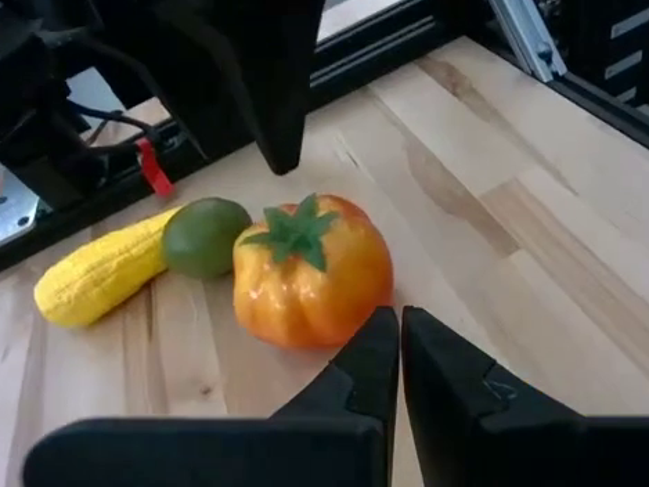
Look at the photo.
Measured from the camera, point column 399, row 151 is 31.7 cm away.
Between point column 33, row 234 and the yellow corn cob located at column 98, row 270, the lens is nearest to the yellow corn cob located at column 98, row 270.
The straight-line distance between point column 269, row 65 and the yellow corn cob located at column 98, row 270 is 19.9 cm.
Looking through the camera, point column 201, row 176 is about 38.3 cm away.
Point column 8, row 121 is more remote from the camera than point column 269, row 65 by 16.7 cm.
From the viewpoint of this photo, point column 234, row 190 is 35.4 cm away.
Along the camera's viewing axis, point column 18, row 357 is 31.8 cm out.
